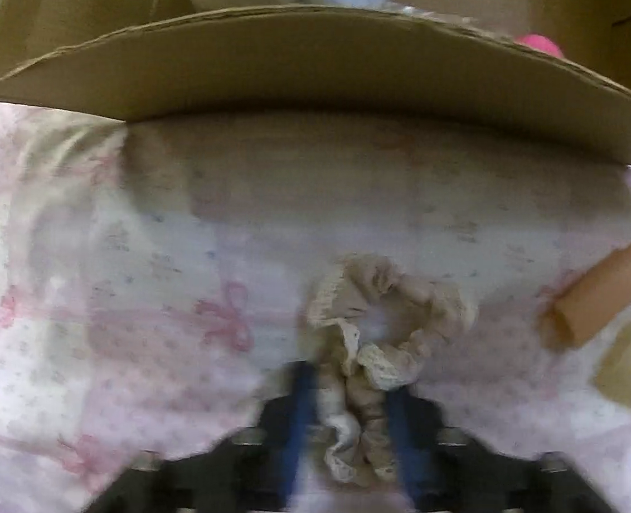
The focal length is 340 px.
1. I'm checking: point (613,458) further than 45 millimeters from the camera?
Options: No | Yes
Yes
2. I'm checking: point (231,475) further than 46 millimeters from the camera?
Options: Yes | No
Yes
3. I'm checking: point (234,107) further than 68 millimeters from the camera?
Options: Yes | No
Yes
4. I'm checking: point (316,91) further than 200 millimeters from the camera?
Options: Yes | No
No
5. I'm checking: point (171,466) further than 50 millimeters from the camera?
Options: No | Yes
Yes
